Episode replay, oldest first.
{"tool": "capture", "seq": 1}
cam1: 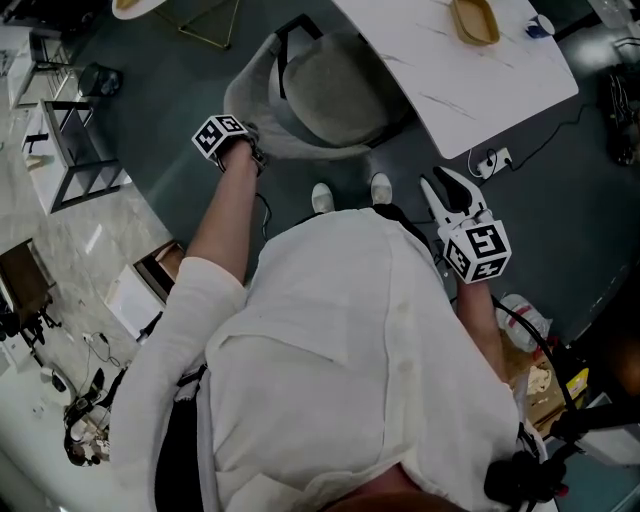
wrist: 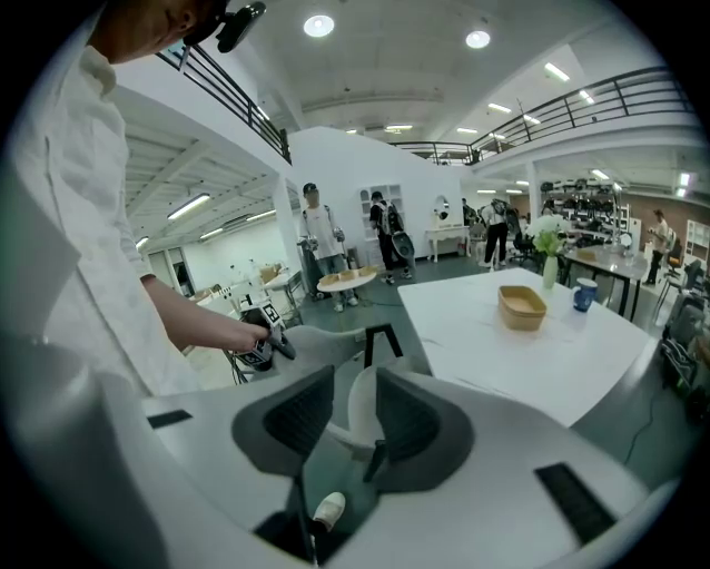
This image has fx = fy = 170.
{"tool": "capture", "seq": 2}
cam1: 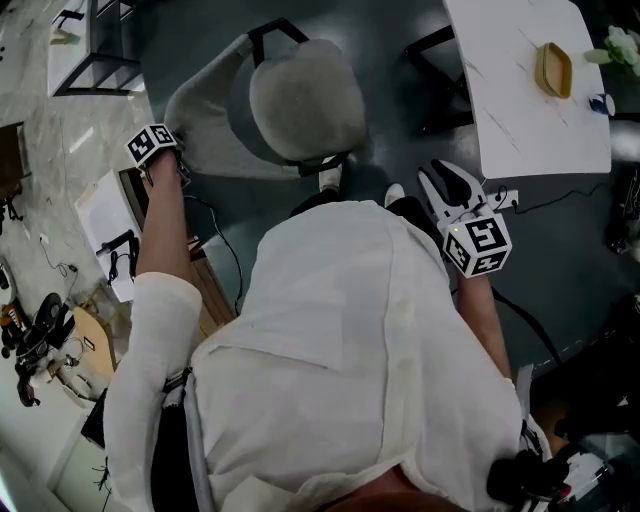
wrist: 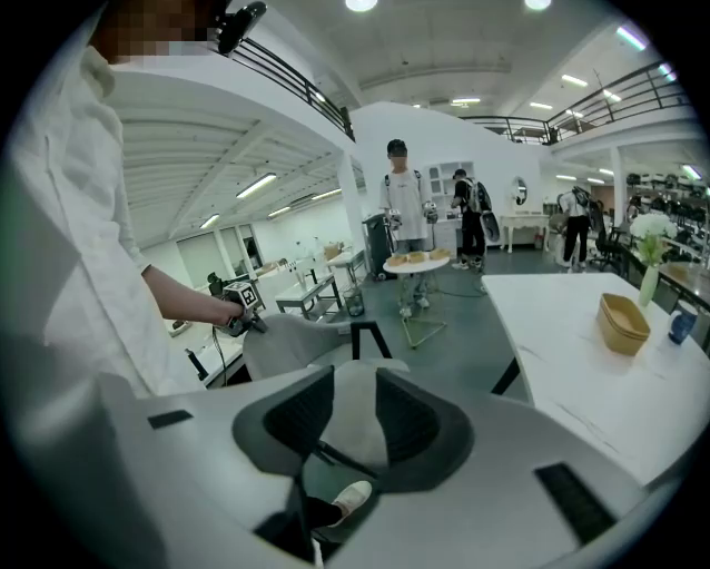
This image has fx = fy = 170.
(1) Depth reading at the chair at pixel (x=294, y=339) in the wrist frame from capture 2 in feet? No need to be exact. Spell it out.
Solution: Two feet
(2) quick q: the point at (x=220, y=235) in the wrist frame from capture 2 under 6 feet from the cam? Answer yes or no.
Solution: No
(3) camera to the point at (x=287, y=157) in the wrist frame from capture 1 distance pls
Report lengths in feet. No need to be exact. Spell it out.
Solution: Ten feet
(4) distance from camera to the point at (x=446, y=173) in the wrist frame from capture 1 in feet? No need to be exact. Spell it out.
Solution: Eleven feet
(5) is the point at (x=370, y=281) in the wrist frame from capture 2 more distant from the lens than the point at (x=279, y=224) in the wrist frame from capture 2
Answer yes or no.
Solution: No
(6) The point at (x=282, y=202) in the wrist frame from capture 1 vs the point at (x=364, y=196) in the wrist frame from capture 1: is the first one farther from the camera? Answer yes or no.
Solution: No
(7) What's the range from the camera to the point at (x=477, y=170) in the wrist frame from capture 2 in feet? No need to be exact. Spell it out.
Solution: Eight feet
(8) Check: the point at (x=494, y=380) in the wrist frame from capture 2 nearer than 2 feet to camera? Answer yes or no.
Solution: No
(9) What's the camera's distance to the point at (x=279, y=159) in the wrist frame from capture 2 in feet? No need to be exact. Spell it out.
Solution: Eight feet
